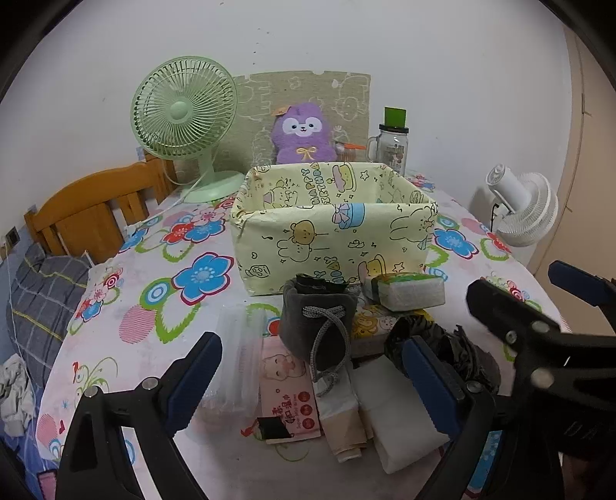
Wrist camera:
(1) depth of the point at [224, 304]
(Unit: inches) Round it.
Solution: Roughly 10 inches.
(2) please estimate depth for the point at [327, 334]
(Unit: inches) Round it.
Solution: Roughly 6 inches from the viewpoint.
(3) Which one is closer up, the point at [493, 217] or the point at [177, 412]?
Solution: The point at [177, 412] is closer to the camera.
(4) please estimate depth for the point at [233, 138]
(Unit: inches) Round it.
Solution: The point at [233, 138] sits about 22 inches away.
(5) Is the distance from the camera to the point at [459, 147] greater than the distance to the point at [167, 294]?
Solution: Yes.
